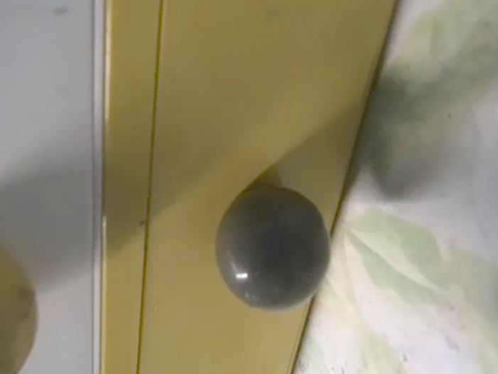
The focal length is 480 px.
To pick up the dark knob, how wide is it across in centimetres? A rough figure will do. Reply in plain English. Probably around 3 centimeters.
